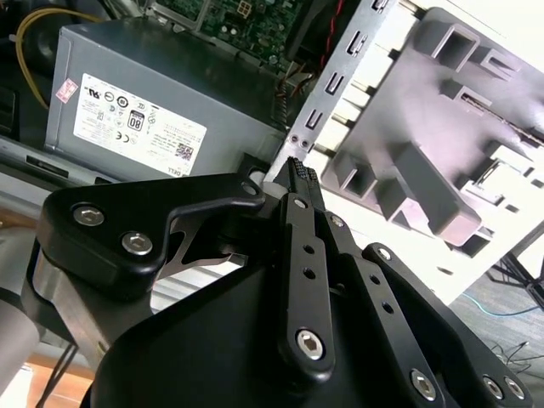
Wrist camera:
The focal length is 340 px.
Query: How much distance separates the camera from pixel (246, 158)? Reply in plain English.
Result: It's roughly 21.3 centimetres from the lens.
Query: What distance is pixel (354, 161) from the camera at? Reply in plain English.
Result: Estimated at 36.6 centimetres.
Query: I need to know which is nearer the camera, pixel (376, 31) or pixel (76, 189). Reply in plain English.
Result: Looks like pixel (76, 189).
